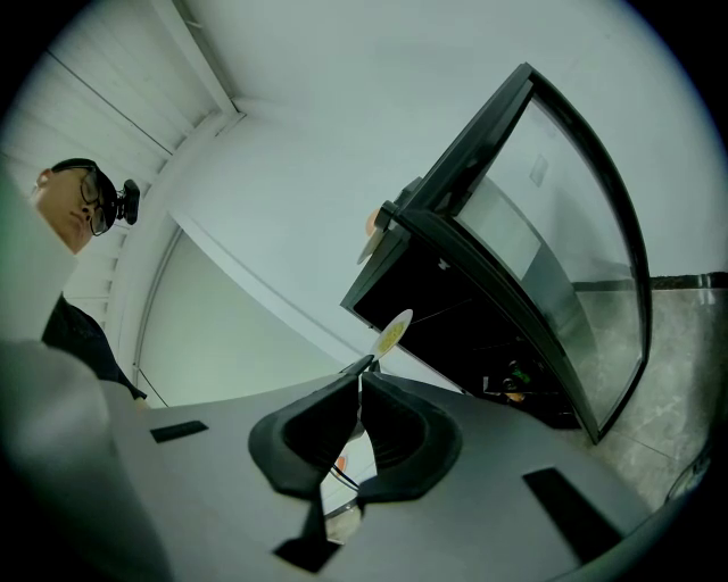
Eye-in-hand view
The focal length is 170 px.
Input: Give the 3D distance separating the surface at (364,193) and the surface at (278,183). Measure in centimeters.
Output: 53.9 cm
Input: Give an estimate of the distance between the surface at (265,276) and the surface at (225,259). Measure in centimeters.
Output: 31.7 cm
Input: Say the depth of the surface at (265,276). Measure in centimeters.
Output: 88.5 cm
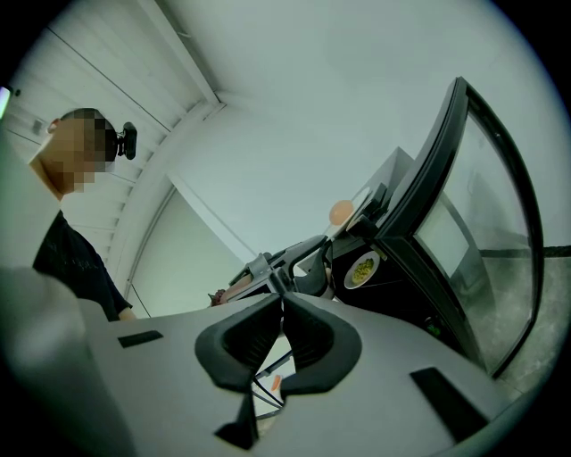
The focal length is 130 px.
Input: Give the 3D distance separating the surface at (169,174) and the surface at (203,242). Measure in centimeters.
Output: 92.5 cm
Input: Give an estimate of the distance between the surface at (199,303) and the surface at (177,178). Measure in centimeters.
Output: 127.1 cm
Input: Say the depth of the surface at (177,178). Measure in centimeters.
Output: 114.9 cm
